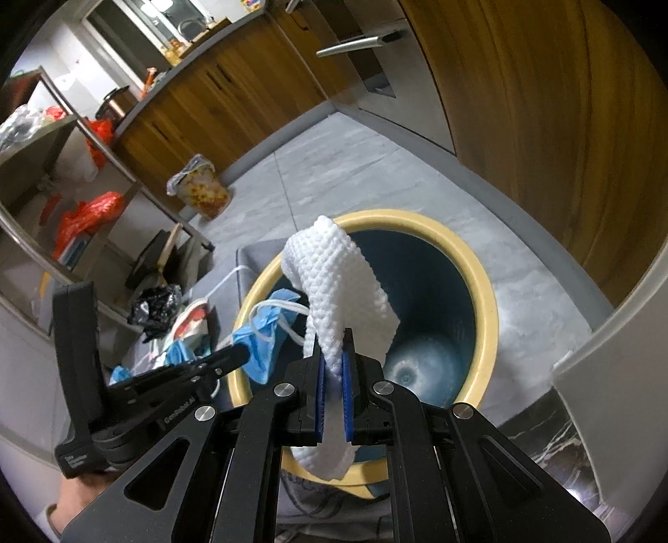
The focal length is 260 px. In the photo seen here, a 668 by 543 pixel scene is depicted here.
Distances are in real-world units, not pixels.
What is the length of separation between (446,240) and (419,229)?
3.1cm

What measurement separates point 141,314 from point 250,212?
0.764m

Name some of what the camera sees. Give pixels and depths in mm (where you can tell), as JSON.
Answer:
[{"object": "metal rack", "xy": [36, 142]}, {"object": "white paper towel", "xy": [338, 276], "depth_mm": 113}]

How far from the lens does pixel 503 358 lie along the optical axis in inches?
13.34

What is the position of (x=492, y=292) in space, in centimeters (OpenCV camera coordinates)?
(11.4, 1.2, 16.2)

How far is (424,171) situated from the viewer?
662mm

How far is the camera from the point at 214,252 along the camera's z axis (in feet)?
3.336

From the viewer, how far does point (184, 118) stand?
3.351 ft

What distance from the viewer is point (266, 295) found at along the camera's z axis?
29.5 cm

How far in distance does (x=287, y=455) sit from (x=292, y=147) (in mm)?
1383

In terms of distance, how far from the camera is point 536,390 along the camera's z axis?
281 mm

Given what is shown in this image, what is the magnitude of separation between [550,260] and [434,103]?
373 millimetres

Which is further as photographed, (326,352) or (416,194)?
(416,194)

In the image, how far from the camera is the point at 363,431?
6.3 centimetres

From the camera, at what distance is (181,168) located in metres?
1.216

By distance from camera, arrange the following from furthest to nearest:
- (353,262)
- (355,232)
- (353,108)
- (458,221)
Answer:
(353,108), (458,221), (355,232), (353,262)

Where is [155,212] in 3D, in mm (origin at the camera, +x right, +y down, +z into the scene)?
(-1114, -394, 1280)

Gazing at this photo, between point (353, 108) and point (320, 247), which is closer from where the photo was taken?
point (320, 247)
